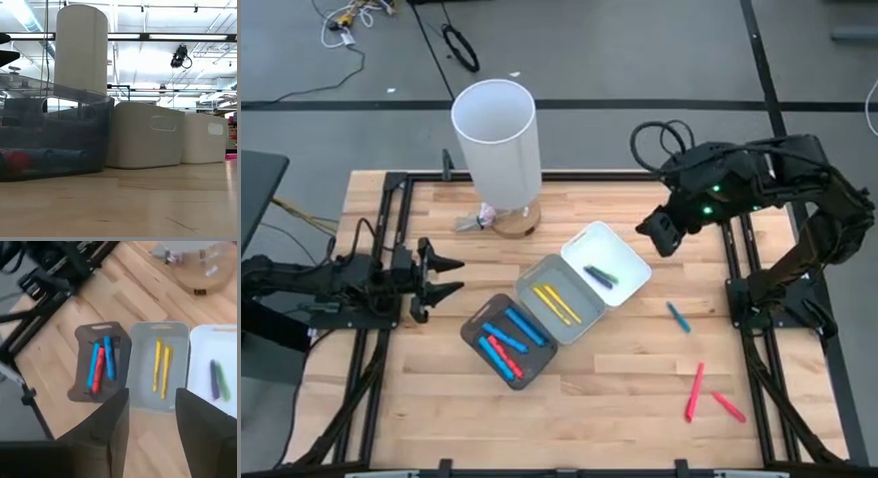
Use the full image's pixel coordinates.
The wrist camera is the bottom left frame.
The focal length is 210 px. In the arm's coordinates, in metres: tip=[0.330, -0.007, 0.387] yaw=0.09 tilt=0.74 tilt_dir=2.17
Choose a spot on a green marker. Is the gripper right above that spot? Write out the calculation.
Green marker: at (224, 385)
Going straight down, the gripper lands at: (214, 413)
Offset right in the picture ≈ 0.026 m
Offset up in the picture ≈ 0.059 m
Picture right, in the arm's axes = (cos(yaw), sin(yaw)) = (cos(0.09), sin(0.09)) = (0.996, 0.090)
Picture up, in the arm's axes = (-sin(yaw), cos(yaw)) = (-0.090, 0.996)
Move = offset right · picture right + offset up · picture up = 0.026 · (0.996, 0.090) + 0.059 · (-0.090, 0.996) = (0.021, 0.061) m
Goal = tip + move = (0.330, -0.007) + (0.021, 0.061) = (0.351, 0.054) m
Length of the move = √(0.021² + 0.061²) = 0.065 m
Lined up (within 0.02 m)? 0.065 ≥ 0.02, so no
